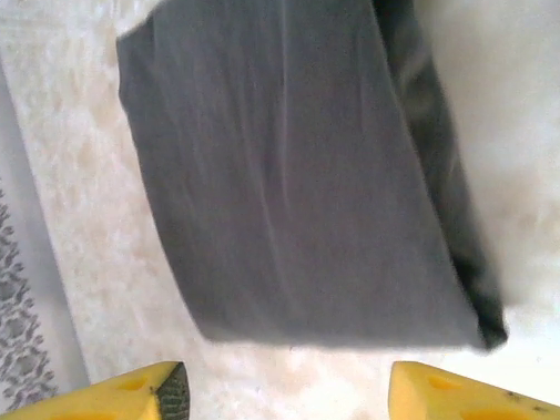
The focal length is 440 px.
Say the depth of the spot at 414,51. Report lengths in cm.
19.7 cm.
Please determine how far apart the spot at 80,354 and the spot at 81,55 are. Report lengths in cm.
48.1 cm.
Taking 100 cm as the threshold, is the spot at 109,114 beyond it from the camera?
Nope.
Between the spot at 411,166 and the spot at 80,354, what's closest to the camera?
The spot at 411,166.
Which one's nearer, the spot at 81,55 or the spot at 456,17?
The spot at 456,17.
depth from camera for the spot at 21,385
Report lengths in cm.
65.8 cm.
